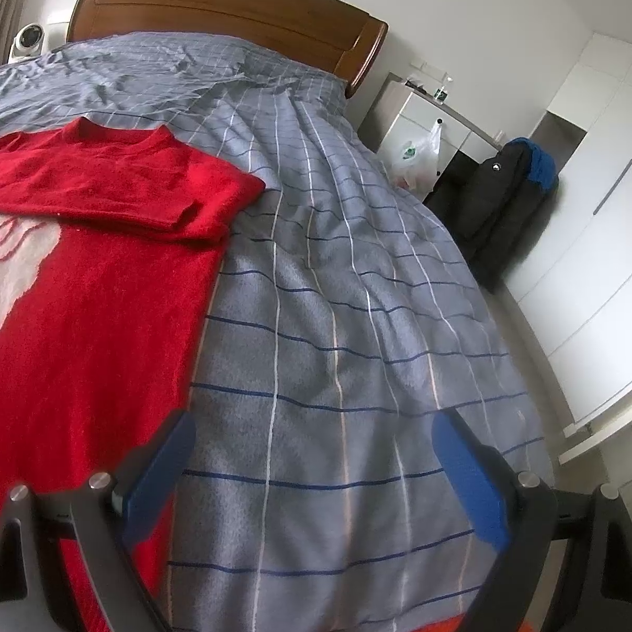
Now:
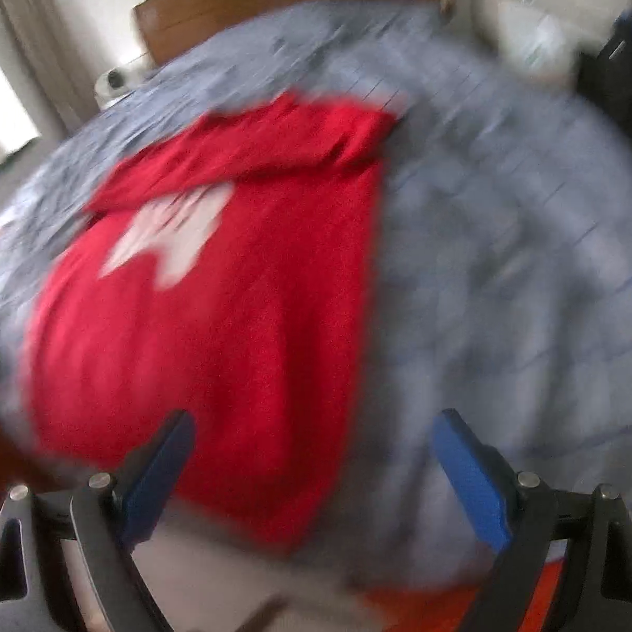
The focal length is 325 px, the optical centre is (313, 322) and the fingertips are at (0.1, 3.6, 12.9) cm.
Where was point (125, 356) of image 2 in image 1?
out of view
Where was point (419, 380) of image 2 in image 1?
[236, 498]
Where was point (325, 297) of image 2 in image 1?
[141, 398]
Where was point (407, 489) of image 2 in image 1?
[228, 597]
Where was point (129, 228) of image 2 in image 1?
out of view
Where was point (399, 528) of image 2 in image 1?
out of view
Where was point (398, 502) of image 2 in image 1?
[219, 612]
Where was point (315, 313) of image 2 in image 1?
[129, 415]
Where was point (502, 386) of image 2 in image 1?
[318, 507]
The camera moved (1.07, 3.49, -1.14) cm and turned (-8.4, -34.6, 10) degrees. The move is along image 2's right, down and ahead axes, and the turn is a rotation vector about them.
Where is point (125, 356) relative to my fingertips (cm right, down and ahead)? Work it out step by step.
In image 1: out of view, so can't triangulate
Depth: about 19.6 cm
Right of the camera: about -13.0 cm
Down from the camera: about 2.3 cm
From the fingertips = (right, down, depth) - fingertips = (-13.0, 2.3, 19.6) - (0.1, 3.6, 12.9) = (-13.1, -1.3, 6.7) cm
Would the fingertips close on that exact spot? no
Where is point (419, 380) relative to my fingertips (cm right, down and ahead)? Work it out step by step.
In image 1: (236, 498)
Lens distortion: too large to triangulate
Depth: about 15.6 cm
Right of the camera: about 5.4 cm
Down from the camera: about 2.9 cm
From the fingertips = (right, down, depth) - fingertips = (5.4, 2.9, 15.6) - (0.1, 3.6, 12.9) = (5.3, -0.7, 2.7) cm
Would the fingertips close on that exact spot? no
